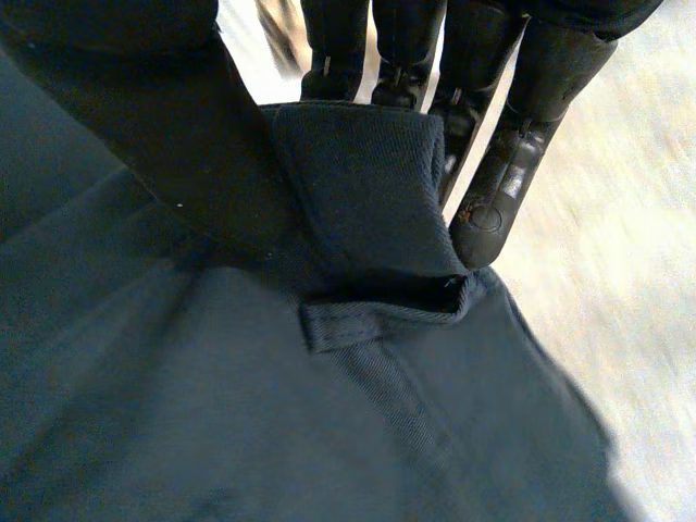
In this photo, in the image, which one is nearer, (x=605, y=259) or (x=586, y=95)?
(x=605, y=259)

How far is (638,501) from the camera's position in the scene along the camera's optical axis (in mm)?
459

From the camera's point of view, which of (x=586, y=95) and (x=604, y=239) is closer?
(x=604, y=239)

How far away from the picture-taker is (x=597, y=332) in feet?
1.80

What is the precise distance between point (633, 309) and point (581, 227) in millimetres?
135

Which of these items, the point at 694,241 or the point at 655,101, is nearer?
the point at 694,241

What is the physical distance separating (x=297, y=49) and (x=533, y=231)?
44.0 cm

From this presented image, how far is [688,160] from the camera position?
0.59 m

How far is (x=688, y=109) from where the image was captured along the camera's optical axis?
2.040 feet

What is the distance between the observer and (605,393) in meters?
0.52

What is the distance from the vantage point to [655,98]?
652 millimetres

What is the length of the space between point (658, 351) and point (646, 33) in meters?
0.54

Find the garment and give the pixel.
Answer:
(359, 173)

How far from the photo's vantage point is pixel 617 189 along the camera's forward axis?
0.62 meters

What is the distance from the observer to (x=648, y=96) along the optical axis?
65.9 cm

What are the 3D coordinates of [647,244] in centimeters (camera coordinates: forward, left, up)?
(56.7, -40.5, 1.8)

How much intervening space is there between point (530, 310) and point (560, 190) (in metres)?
0.20

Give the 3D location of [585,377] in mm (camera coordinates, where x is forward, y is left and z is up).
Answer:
(532, -302, -151)
